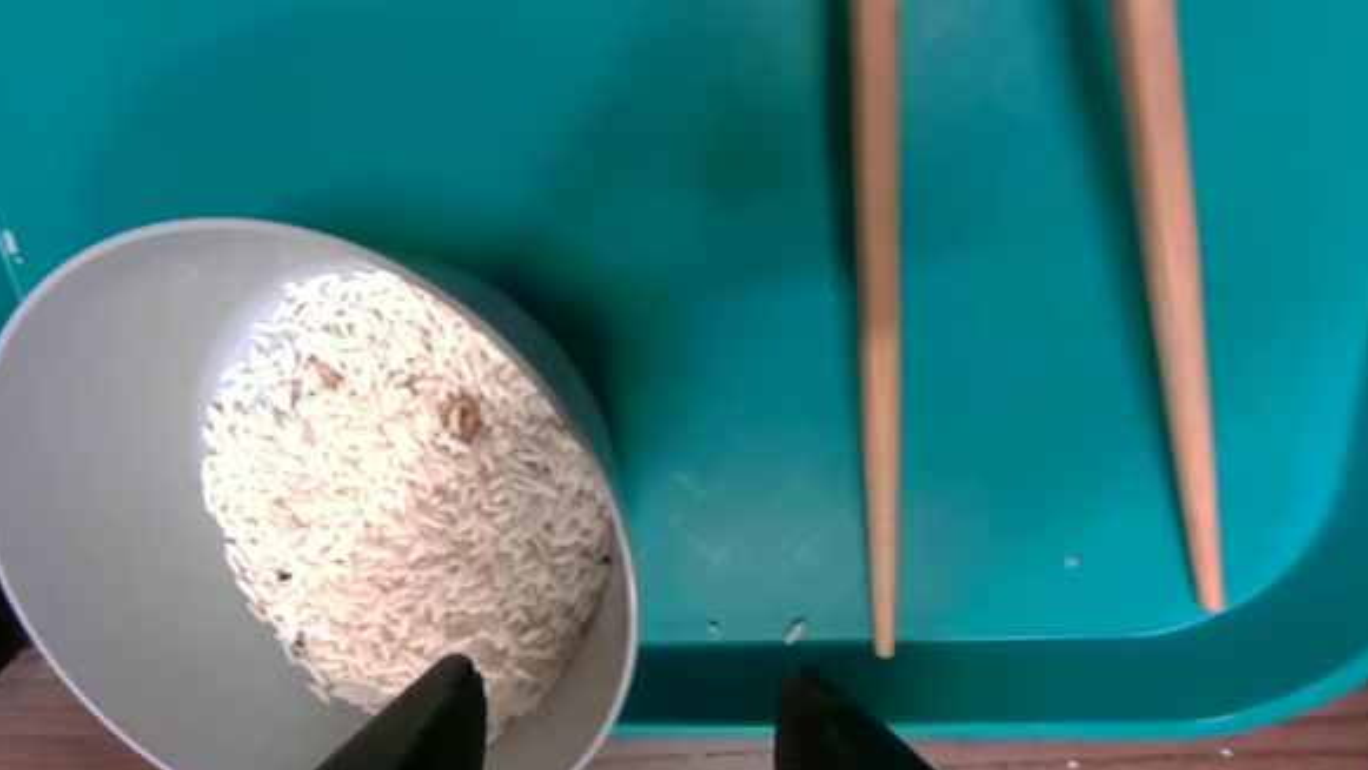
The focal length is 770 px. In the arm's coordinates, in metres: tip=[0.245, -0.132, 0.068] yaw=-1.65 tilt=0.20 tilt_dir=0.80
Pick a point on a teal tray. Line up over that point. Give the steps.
Teal tray: pixel (700, 215)
Spot straight below the gripper: (681, 477)
Error right in the picture ≈ 0.002 m
Error up in the picture ≈ 0.054 m
Picture right, in the arm's axes = (cos(yaw), sin(yaw)) = (cos(-1.65), sin(-1.65)) = (-0.079, -0.997)
Picture up, in the arm's axes = (-sin(yaw), cos(yaw)) = (0.997, -0.079)
Move = error right · picture right + error up · picture up = 0.002 · (-0.079, -0.997) + 0.054 · (0.997, -0.079) = (0.054, -0.006) m
Target = tip + move = (0.245, -0.132) + (0.054, -0.006) = (0.299, -0.138) m
Length of the move = √(0.054² + (-0.006)²) = 0.054 m
Lined up to begin with (within 0.02 m)? 0.054 ≥ 0.02, so no
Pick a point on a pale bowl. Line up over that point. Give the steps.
Pale bowl: pixel (93, 472)
Spot straight below the gripper: (681, 477)
Error right in the picture ≈ -0.113 m
Error up in the picture ≈ 0.005 m
Picture right, in the arm's axes = (cos(yaw), sin(yaw)) = (cos(-1.65), sin(-1.65)) = (-0.079, -0.997)
Picture up, in the arm's axes = (-sin(yaw), cos(yaw)) = (0.997, -0.079)
Move = error right · picture right + error up · picture up = -0.113 · (-0.079, -0.997) + 0.005 · (0.997, -0.079) = (0.014, 0.112) m
Target = tip + move = (0.245, -0.132) + (0.014, 0.112) = (0.259, -0.020) m
Length of the move = √(0.014² + 0.112²) = 0.113 m
Lined up to begin with (within 0.02 m)? 0.113 ≥ 0.02, so no
